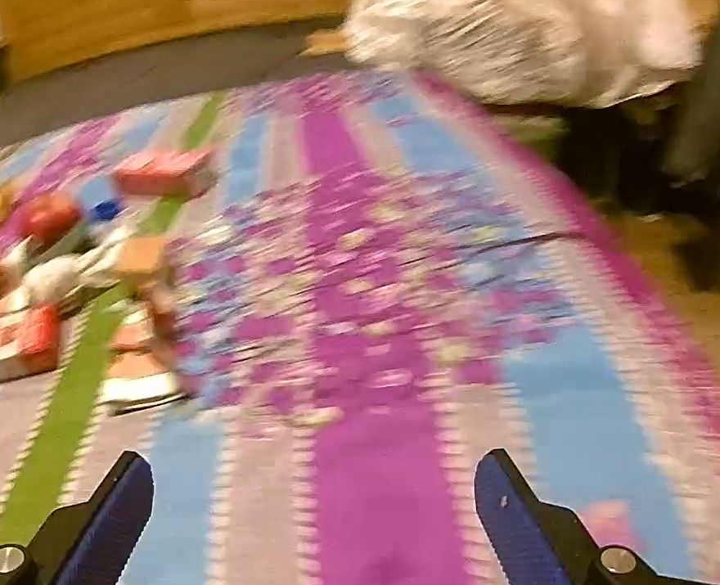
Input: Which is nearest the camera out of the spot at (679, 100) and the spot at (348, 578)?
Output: The spot at (348, 578).
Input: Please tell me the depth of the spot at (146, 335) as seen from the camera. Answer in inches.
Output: 12.7 inches.
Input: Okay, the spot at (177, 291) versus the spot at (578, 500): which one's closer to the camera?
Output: The spot at (578, 500).
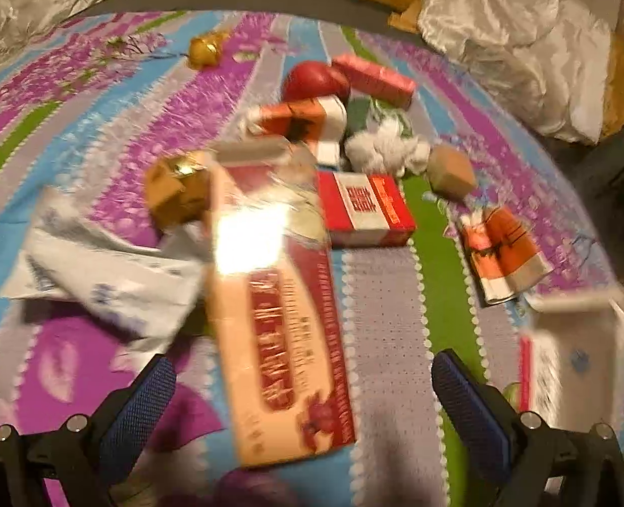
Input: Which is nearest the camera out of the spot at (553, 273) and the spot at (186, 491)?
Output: The spot at (186, 491).
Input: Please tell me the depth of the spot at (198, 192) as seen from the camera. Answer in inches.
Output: 7.3 inches.
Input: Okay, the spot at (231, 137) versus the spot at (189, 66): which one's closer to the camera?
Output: The spot at (231, 137).
